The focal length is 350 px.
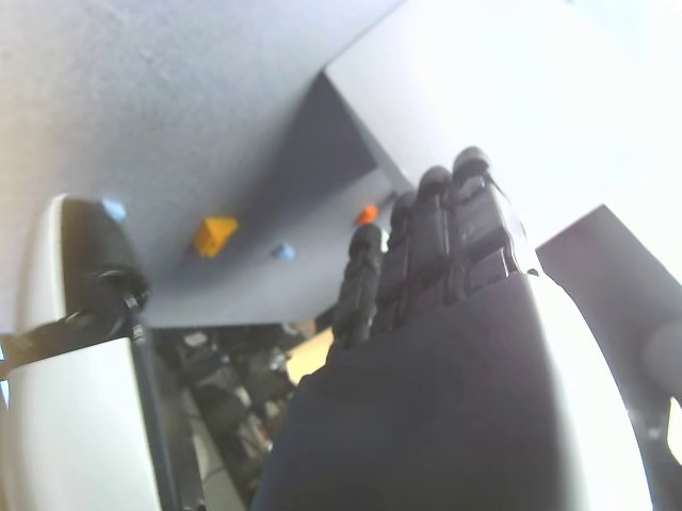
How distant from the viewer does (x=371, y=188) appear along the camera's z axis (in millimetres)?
466

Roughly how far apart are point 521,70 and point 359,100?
0.340 ft

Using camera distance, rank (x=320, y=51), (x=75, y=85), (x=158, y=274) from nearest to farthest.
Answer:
1. (x=75, y=85)
2. (x=320, y=51)
3. (x=158, y=274)

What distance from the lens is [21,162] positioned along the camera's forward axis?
0.627 feet

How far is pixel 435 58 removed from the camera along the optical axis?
231mm

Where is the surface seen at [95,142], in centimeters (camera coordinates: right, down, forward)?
(-16.1, -7.8, 20.7)

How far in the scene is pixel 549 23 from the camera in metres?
0.21

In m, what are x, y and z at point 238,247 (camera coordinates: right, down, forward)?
(-0.145, -0.028, 0.404)

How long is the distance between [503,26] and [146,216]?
294 millimetres

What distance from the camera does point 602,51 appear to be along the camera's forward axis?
203 millimetres

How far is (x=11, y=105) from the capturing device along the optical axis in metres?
0.17

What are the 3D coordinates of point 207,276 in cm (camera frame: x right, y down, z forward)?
(-18.9, 0.5, 42.1)

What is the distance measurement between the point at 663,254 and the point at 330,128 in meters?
0.50

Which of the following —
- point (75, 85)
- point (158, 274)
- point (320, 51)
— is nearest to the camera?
point (75, 85)

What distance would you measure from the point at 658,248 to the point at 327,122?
498 mm

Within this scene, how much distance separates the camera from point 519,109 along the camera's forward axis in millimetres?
212

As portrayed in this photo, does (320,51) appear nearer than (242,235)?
Yes

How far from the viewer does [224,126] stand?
0.823 feet

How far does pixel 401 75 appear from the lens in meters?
0.24

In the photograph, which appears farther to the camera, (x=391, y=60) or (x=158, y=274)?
(x=158, y=274)

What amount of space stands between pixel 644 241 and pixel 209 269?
598 millimetres

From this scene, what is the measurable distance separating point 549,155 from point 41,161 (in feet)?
0.96

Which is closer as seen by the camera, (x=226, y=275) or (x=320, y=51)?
(x=320, y=51)
